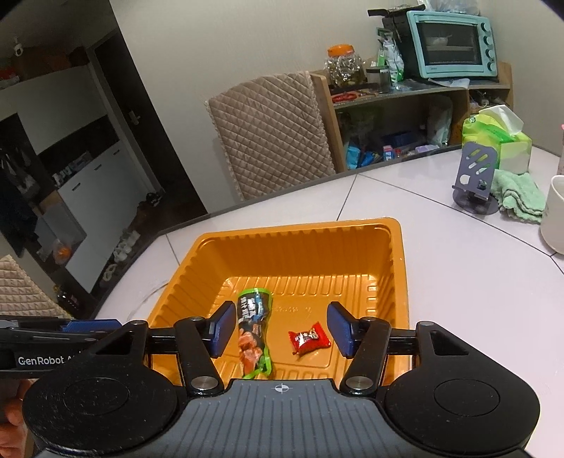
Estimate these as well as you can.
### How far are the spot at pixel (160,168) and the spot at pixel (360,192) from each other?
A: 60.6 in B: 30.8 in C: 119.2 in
C: 119.2 in

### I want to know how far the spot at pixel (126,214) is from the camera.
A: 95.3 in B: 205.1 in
A: 95.3 in

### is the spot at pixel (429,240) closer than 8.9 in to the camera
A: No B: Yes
A: No

